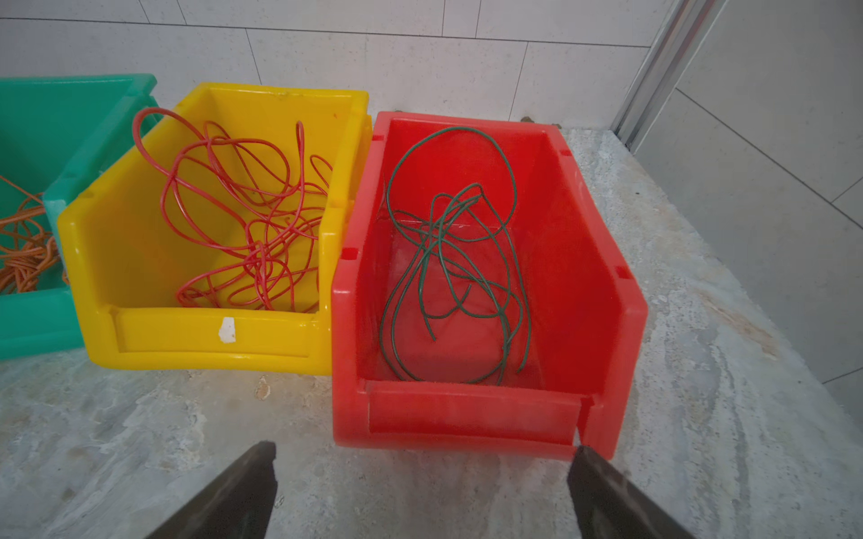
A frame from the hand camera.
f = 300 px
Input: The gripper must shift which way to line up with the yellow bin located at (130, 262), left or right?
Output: left
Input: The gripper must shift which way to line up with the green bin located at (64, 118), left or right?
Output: left
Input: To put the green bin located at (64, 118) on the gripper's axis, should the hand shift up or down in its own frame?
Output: up
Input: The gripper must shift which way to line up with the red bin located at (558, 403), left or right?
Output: right
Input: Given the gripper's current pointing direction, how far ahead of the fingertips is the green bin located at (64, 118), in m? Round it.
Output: 0.18
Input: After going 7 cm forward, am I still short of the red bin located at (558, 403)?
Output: Nope
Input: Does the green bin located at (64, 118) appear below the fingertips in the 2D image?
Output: Nope
